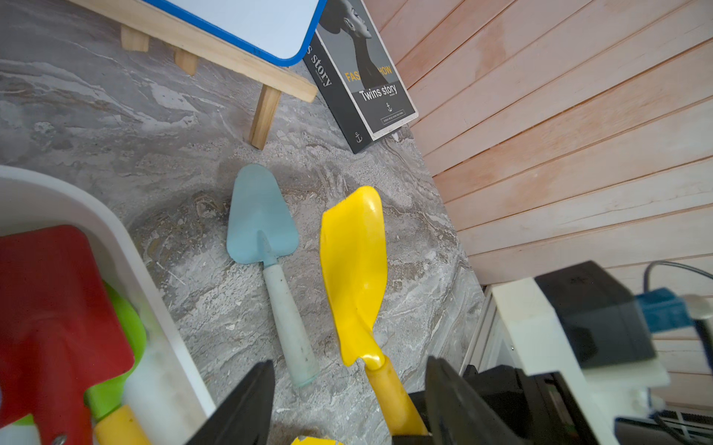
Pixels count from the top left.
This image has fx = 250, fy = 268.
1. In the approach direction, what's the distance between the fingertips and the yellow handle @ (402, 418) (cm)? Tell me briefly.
2.5 cm in the pointing direction.
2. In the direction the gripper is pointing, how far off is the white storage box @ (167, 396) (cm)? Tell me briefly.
About 4.4 cm, forward only.
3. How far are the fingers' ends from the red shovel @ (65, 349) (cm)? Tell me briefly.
The red shovel @ (65, 349) is 17.2 cm away.
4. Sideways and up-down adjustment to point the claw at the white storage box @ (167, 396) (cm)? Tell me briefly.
The move is 12.8 cm left and 8.9 cm down.
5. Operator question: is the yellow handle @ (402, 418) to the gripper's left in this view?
No.
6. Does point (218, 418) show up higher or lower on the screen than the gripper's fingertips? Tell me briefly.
Point (218, 418) is lower in the picture.
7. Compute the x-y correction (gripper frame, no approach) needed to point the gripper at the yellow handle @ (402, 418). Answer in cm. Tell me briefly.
Move 3.2 cm right and 8.0 cm down.
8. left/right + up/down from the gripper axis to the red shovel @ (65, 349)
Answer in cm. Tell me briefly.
It's 16.5 cm left and 3.6 cm down.
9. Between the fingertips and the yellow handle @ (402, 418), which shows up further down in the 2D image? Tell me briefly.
In the 2D image, the yellow handle @ (402, 418) appears further down.
